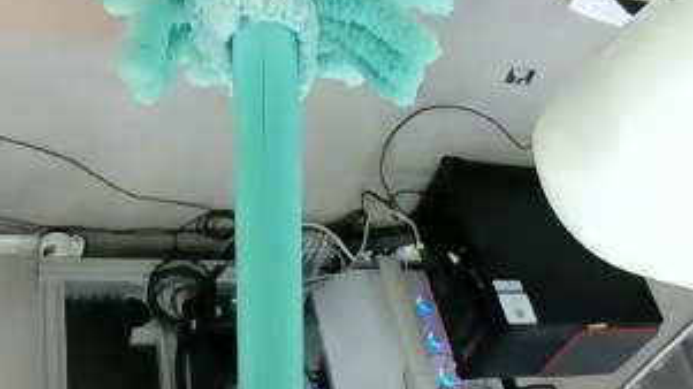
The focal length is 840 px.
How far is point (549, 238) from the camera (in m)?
1.90
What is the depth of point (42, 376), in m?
1.75
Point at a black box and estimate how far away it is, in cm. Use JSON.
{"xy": [528, 281], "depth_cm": 179.2}
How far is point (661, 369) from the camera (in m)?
3.26
